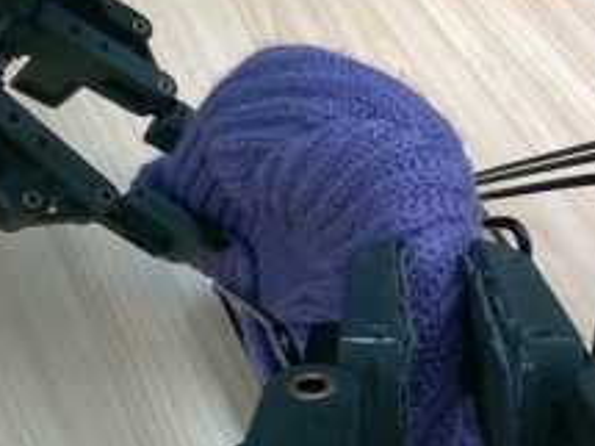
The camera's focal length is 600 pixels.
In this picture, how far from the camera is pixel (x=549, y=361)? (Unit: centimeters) ~7.1 cm
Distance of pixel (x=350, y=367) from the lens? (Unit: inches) ~3.0 in
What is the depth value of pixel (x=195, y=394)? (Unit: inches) ~11.8 in
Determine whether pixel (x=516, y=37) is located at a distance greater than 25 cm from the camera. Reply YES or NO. YES
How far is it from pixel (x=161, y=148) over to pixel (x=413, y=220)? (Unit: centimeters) ~14.8 cm
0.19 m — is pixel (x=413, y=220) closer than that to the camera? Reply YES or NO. YES
